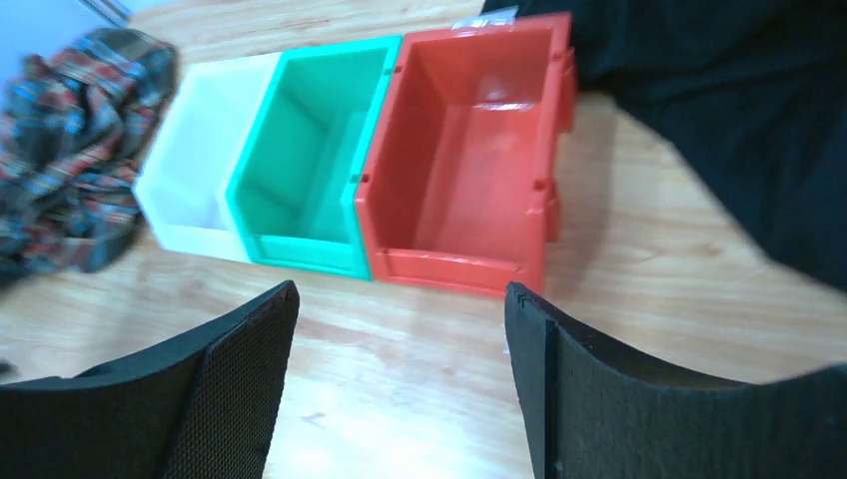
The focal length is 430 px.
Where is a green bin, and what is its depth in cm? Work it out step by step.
Location: (292, 185)
Edge pixels: (293, 266), (323, 45)
Size in pixels = √((323 - 293)² + (266 - 45)²) = 223 px
Actual size ≈ 18.2 cm
Distance = focal length × actual size / size in pixels = 430 × 18.2 / 223 = 35.1 cm
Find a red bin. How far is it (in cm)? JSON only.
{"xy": [456, 202], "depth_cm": 34.0}
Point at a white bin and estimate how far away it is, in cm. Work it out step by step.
Location: (184, 179)
Edge pixels: (187, 252), (215, 62)
Size in pixels = √((215 - 187)² + (252 - 62)²) = 192 px
Actual size ≈ 18.5 cm
Distance = focal length × actual size / size in pixels = 430 × 18.5 / 192 = 41.4 cm
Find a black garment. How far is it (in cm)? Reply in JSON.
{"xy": [724, 70], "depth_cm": 26.6}
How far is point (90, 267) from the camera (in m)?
0.490
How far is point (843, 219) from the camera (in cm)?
20.0
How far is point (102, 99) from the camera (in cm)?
52.1
